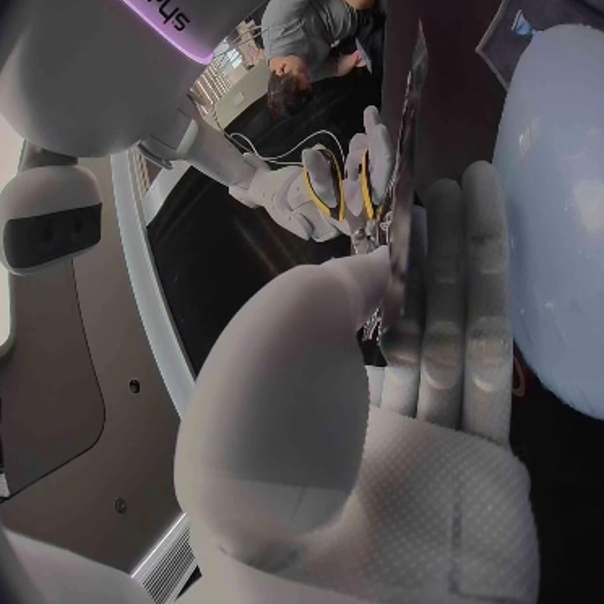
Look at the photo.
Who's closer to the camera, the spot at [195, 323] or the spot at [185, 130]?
spot at [185, 130]
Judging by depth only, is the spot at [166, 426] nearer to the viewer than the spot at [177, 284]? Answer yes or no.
Yes
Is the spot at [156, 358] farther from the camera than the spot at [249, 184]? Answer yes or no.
Yes
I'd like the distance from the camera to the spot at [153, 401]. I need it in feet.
4.2
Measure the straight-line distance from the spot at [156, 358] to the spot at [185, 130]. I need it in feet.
5.0
